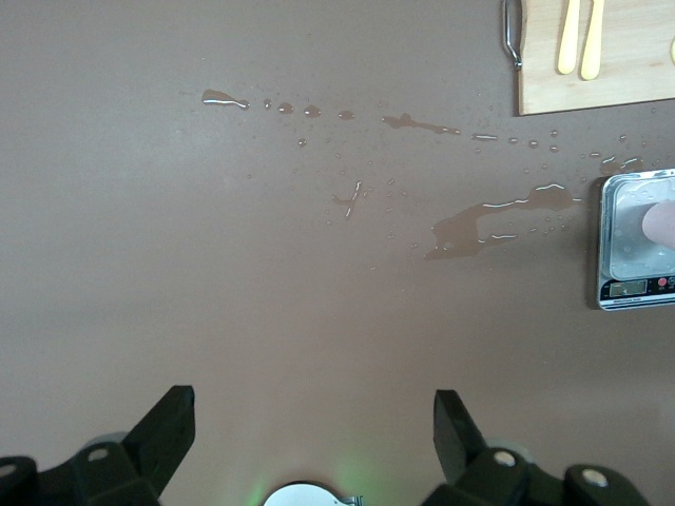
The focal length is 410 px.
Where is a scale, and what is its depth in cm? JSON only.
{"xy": [636, 268], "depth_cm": 58.0}
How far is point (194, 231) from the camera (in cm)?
59.9
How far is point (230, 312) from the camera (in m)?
0.63
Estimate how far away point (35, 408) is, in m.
0.67
